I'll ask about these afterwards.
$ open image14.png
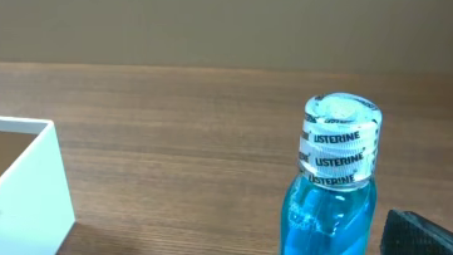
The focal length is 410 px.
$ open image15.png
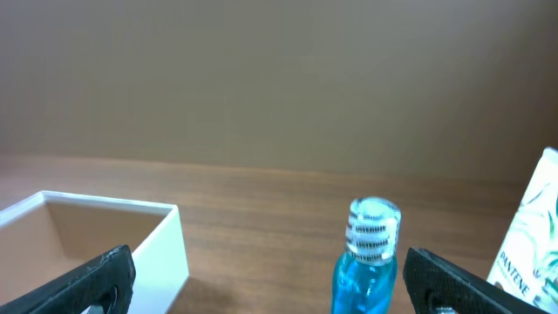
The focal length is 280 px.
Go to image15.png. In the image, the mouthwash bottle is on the right.
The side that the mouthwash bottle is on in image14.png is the right.
